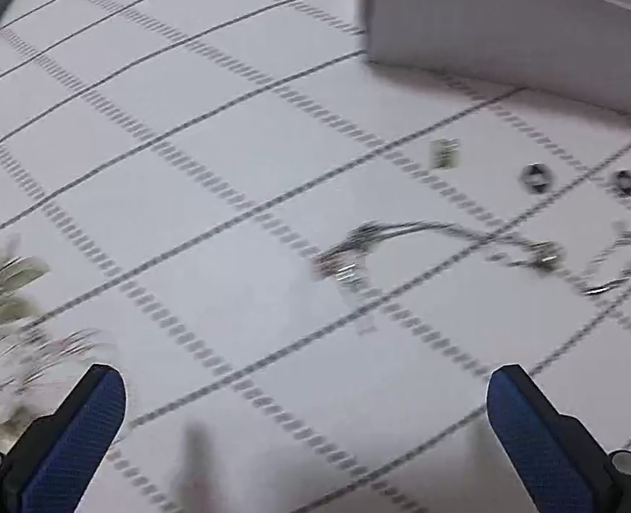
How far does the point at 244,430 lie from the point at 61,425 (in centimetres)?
8.4

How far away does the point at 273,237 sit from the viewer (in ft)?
0.588

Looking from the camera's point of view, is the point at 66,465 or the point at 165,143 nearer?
the point at 66,465

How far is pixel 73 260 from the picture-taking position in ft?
0.578

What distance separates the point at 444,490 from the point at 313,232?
0.114 m

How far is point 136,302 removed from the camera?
17.0 cm

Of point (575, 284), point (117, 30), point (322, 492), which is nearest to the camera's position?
point (322, 492)

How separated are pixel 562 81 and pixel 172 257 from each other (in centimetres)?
20.8

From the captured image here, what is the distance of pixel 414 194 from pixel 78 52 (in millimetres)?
208

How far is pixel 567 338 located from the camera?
0.163m

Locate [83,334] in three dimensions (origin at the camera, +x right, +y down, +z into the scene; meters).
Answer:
(-0.096, 0.033, 0.166)

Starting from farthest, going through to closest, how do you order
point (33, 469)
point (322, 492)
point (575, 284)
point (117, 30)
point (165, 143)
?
point (117, 30)
point (165, 143)
point (575, 284)
point (322, 492)
point (33, 469)

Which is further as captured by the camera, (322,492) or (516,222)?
(516,222)

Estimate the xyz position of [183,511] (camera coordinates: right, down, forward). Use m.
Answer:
(-0.049, 0.097, 0.144)

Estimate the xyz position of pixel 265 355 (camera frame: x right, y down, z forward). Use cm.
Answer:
(-1.9, 3.7, 16.4)

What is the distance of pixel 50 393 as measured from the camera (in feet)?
0.515

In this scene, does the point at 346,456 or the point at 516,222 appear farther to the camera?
the point at 516,222

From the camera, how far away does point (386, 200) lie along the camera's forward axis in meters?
0.184

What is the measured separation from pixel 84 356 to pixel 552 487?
0.553ft

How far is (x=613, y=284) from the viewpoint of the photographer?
17.0cm

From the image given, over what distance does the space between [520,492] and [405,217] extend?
4.82 inches

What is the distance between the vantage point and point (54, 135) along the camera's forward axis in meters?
0.199

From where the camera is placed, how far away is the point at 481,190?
18.5cm
